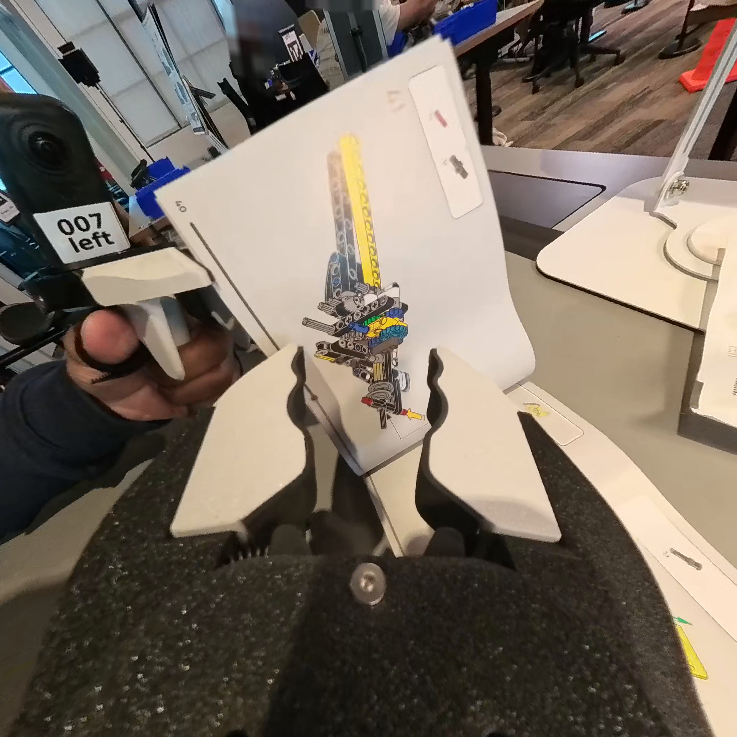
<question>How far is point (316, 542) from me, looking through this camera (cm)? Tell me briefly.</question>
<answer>About 19.7 cm.</answer>
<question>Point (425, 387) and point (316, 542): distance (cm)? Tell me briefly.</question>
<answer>Close to 12.1 cm.</answer>
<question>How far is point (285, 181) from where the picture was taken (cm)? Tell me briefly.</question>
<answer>Looks like 10.9 cm.</answer>
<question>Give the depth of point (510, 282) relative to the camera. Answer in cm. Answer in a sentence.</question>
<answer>It's 28.2 cm away.</answer>
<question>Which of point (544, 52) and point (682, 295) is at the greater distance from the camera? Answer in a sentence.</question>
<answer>Point (544, 52) lies farther out.</answer>
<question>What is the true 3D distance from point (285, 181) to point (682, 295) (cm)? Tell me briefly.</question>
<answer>Straight line: 26.7 cm.</answer>
